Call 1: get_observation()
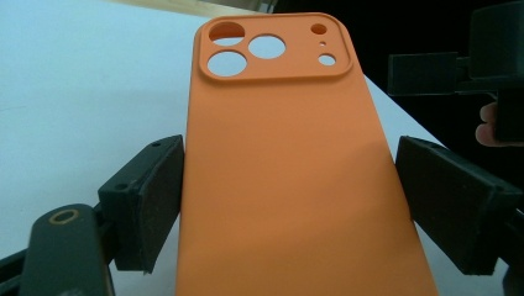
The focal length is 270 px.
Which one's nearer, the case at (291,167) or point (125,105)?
case at (291,167)

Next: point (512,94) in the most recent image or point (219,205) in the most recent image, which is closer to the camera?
point (219,205) in the most recent image

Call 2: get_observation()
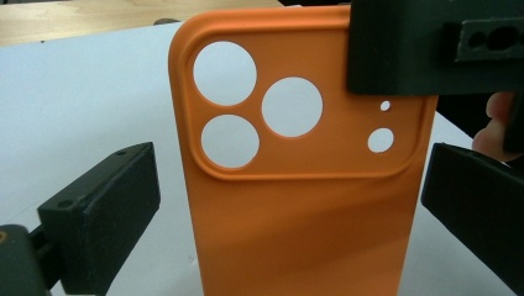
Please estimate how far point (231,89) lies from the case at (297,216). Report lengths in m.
0.228

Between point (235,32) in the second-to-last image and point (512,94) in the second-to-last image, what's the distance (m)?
0.156

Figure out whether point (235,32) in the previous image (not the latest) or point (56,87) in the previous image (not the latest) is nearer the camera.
point (235,32) in the previous image (not the latest)

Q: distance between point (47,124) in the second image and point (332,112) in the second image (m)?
0.229

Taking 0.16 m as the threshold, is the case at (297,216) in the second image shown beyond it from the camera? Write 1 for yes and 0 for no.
0

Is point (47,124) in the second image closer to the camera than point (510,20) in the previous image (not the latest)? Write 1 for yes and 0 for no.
0

